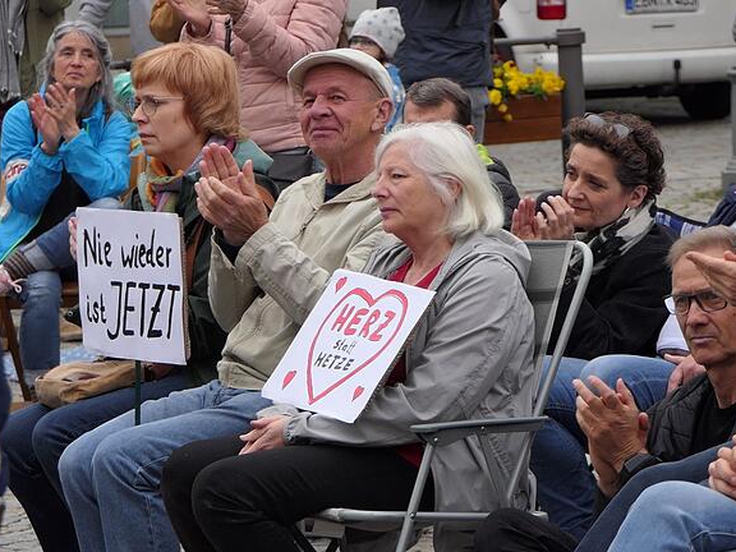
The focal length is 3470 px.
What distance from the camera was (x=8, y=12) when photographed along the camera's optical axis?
19348 millimetres

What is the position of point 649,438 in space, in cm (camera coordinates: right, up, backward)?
(73, -42, -900)

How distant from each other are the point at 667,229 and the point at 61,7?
884 cm

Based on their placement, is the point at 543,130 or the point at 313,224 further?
the point at 543,130

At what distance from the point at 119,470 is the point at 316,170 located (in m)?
4.55

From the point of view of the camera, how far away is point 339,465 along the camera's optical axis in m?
8.91

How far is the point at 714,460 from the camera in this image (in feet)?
26.5

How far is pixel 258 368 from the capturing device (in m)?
10.2

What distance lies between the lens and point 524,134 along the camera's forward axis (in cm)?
2748

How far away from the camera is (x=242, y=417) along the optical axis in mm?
9993

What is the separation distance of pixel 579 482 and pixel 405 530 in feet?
5.91

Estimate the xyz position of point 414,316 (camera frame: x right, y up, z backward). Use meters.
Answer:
(0.12, -0.10, -8.84)

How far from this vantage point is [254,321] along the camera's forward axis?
10274 mm

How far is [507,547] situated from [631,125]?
3185mm

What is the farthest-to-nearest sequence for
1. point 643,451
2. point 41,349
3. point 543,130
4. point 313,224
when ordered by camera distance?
point 543,130, point 41,349, point 313,224, point 643,451

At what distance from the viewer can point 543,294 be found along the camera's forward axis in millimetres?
9585

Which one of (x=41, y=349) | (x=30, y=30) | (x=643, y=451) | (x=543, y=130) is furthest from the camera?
(x=543, y=130)

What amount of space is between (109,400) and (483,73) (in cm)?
957

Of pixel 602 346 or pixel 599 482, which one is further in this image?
pixel 602 346

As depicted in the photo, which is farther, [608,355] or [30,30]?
[30,30]

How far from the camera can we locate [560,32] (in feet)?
78.5

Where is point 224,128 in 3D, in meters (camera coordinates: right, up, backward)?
(-0.47, 0.48, -11.26)

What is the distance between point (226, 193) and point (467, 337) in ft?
3.66
